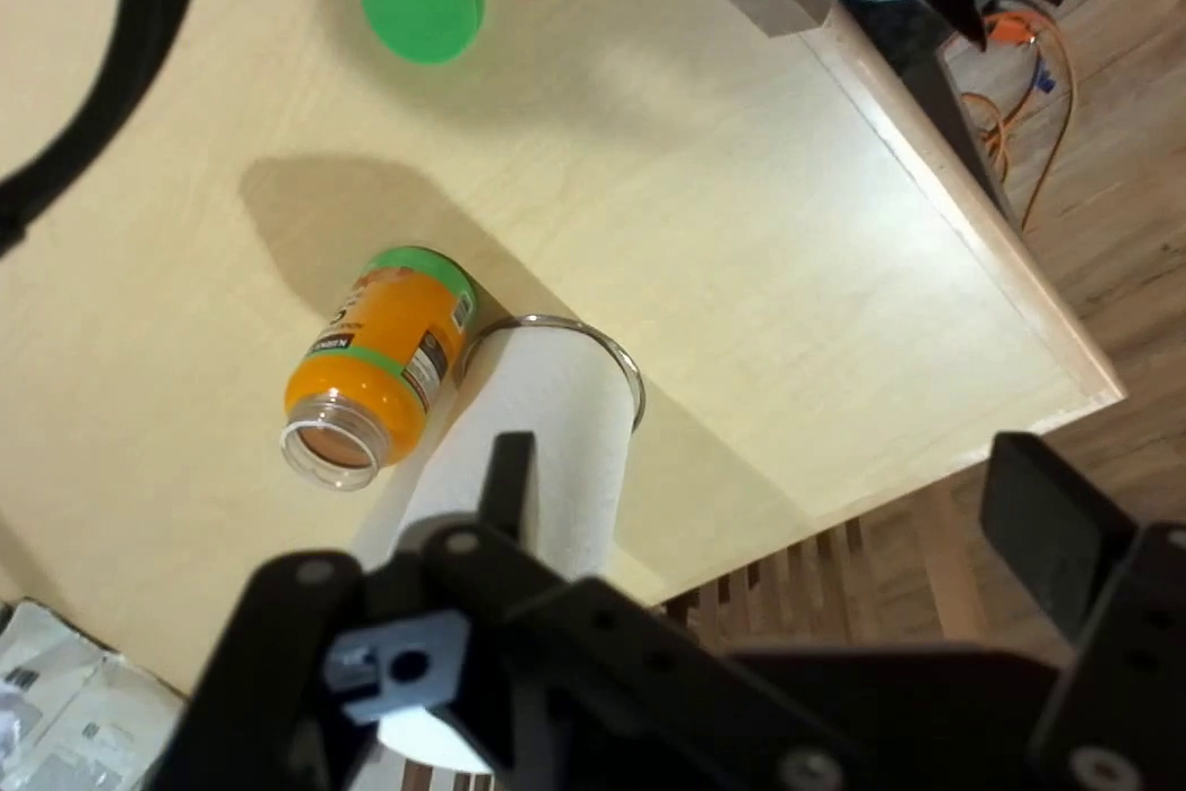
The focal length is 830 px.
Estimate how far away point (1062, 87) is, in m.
1.18
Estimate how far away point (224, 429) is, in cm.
77.9
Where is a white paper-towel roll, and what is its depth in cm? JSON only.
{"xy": [547, 387], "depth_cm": 57.9}
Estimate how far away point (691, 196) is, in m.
0.55
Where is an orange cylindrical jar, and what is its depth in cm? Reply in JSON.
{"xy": [362, 390], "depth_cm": 50.4}
